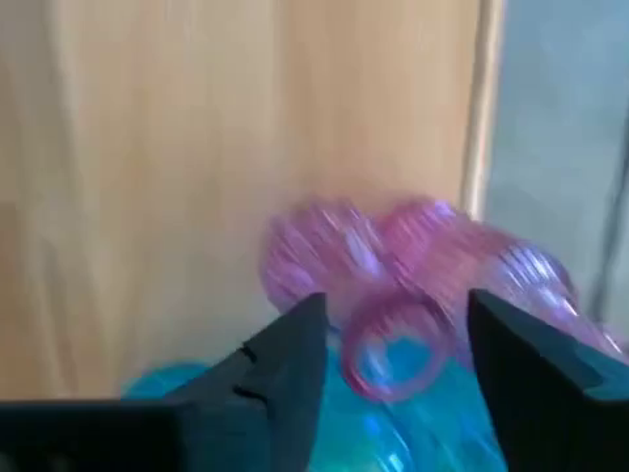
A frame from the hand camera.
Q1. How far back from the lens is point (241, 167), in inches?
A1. 8.3in

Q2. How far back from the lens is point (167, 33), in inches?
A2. 7.4in

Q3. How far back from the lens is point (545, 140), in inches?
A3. 52.0in

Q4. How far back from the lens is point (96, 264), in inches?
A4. 8.1in

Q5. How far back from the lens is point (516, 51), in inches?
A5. 47.4in

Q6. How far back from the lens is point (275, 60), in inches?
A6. 7.9in

